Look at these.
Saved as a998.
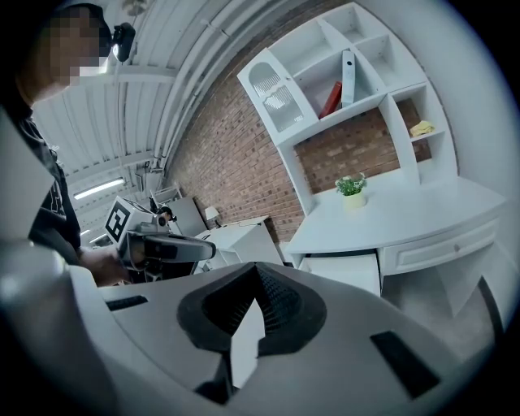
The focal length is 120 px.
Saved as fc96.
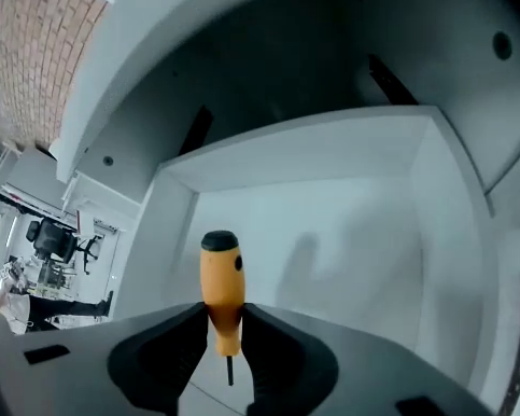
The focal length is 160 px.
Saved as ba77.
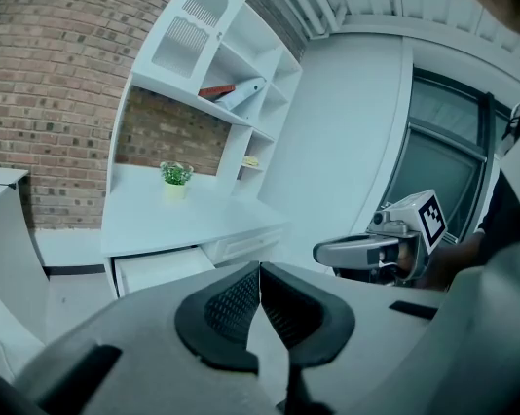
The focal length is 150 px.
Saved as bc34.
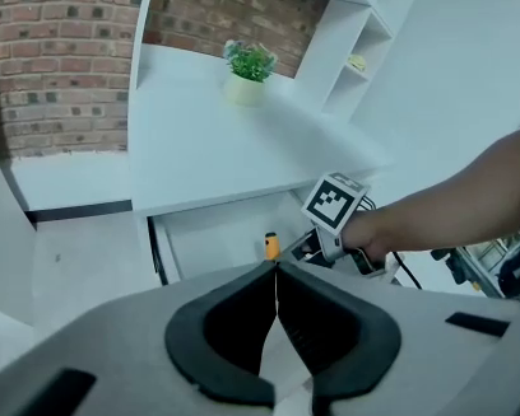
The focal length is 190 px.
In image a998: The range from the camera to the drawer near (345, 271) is 0.459 m.
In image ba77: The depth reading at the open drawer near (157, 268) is 0.503 m.
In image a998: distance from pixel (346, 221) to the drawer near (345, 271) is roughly 0.238 m
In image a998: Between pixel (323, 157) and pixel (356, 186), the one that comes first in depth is pixel (356, 186).
